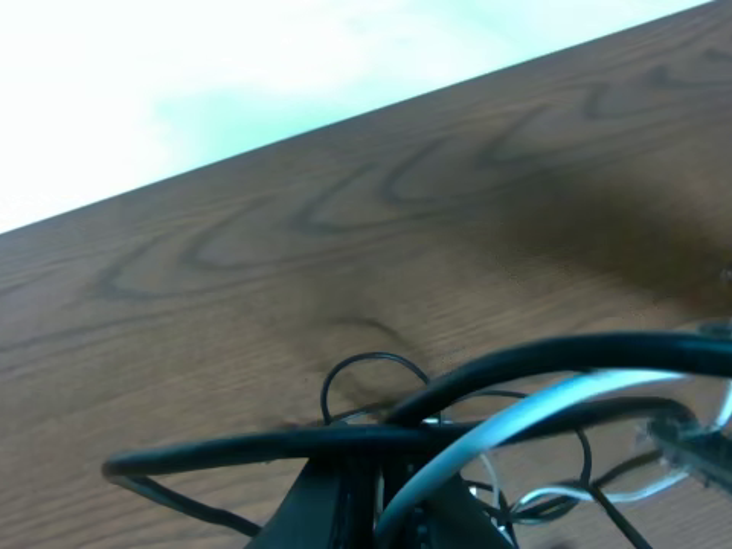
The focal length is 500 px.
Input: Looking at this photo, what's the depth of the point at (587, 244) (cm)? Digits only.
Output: 46.4
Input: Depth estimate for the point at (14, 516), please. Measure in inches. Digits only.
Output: 15.9
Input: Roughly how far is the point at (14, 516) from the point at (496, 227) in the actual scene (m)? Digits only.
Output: 0.480
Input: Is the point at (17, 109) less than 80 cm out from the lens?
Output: yes
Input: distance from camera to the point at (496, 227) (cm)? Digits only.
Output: 47.8
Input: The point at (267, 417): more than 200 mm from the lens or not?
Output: yes
